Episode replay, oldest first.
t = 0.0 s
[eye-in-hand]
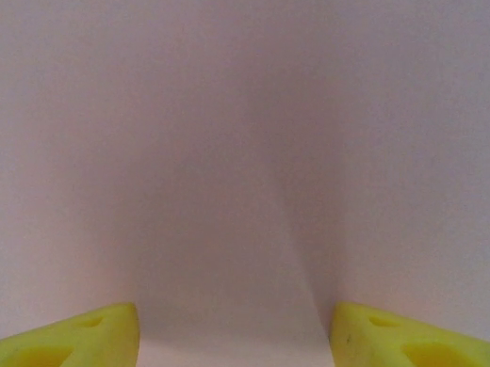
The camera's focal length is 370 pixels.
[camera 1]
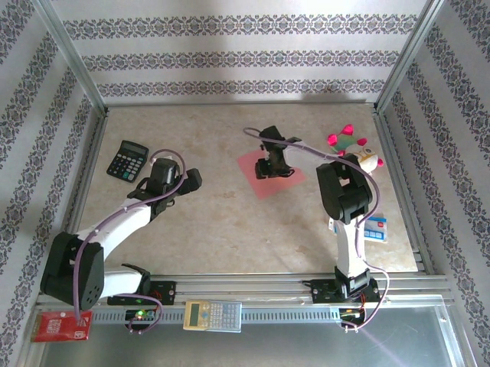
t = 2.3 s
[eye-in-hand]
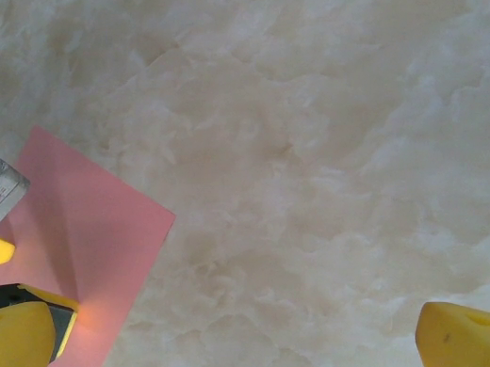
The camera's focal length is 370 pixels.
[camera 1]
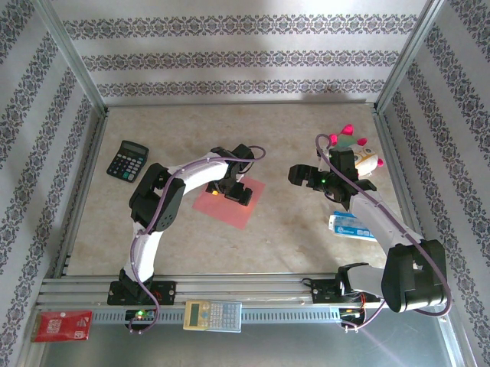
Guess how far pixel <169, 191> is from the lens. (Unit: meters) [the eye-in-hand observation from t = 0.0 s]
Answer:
I'd estimate 0.091m.
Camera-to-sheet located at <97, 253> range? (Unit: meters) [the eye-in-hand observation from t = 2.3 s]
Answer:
Maybe 0.279m.
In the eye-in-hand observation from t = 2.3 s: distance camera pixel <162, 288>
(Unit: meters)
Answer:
It's about 0.248m away.
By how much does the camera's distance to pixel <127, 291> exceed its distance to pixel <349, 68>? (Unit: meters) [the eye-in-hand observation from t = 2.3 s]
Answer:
0.037m behind.
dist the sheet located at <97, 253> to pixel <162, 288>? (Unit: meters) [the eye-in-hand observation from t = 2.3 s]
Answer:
Around 0.067m.
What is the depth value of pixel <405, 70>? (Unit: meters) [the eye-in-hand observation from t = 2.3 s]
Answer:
About 0.208m from the camera.
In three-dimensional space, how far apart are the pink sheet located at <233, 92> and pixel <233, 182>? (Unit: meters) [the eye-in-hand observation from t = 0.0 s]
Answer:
Roughly 0.021m in a straight line.
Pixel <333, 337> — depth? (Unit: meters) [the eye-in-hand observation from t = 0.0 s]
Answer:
Close to 0.093m.
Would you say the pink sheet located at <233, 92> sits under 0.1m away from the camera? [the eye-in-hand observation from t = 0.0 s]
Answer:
Yes
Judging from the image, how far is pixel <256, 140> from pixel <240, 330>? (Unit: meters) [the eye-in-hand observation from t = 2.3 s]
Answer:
Roughly 0.117m in a straight line.
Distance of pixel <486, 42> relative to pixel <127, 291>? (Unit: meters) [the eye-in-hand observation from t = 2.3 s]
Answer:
That's roughly 0.265m.
